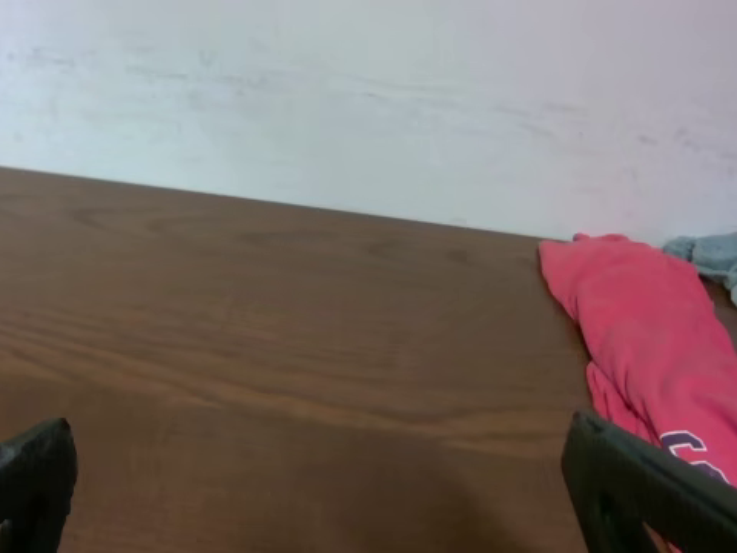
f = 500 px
Along the approach direction, how far must the gripper still advance to reach the red garment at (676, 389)?
around 7.7 inches
State the lateral offset of the red garment with respect to the gripper tips.
9.4 inches to the right
